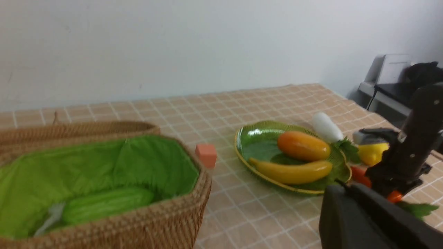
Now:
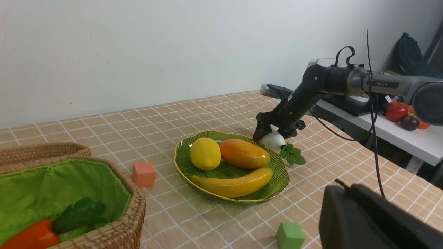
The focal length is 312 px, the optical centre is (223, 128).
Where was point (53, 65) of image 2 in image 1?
[128, 49]
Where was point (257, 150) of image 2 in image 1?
[318, 144]
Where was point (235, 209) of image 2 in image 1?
[293, 198]
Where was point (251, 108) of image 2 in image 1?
[311, 101]
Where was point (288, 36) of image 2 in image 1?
[356, 27]
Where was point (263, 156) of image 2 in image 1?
[324, 150]
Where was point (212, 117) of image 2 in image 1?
[271, 106]
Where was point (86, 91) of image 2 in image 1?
[154, 75]
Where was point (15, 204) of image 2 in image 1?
[96, 170]
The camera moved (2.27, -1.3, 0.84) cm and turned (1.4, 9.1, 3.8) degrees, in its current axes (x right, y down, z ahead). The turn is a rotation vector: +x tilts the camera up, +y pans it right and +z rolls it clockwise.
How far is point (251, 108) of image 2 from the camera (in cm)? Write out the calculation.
In image 1: (311, 101)
Lens distortion: small
With the camera's turn undone = (311, 101) rotated by (-1.4, -9.1, -3.8) degrees = (258, 105)
Shift in x = 258 − 251 = 7 px, too small to triangulate
Depth ≈ 107.4 cm
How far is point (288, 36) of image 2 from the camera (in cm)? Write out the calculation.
In image 1: (356, 27)
Lens distortion: small
With the camera's turn undone = (356, 27) rotated by (-1.4, -9.1, -3.8) degrees = (294, 34)
Shift in x = 294 − 288 = 6 px, too small to triangulate
Depth ≈ 118.9 cm
